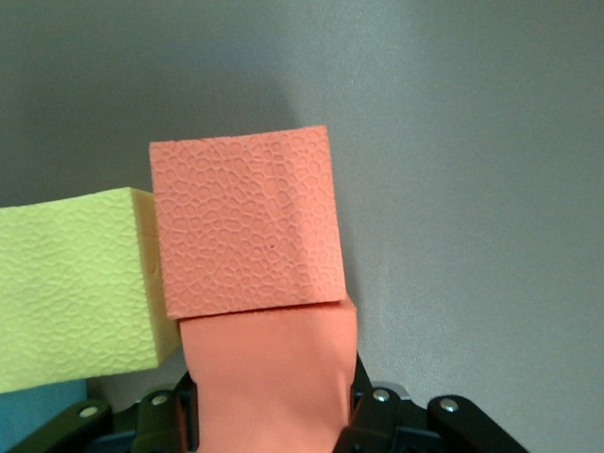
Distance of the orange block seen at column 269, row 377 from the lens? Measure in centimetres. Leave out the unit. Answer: 11.8
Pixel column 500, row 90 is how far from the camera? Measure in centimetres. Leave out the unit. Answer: 18.4
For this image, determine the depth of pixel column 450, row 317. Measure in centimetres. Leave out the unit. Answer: 18.1
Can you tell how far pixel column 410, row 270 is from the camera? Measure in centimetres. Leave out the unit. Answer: 18.2
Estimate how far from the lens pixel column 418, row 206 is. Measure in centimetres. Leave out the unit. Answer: 18.2
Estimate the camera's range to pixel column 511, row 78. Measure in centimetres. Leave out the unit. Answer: 18.4
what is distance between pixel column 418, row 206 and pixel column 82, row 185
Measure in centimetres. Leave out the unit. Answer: 16.9
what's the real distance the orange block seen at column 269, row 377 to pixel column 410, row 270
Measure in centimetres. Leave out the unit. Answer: 9.4
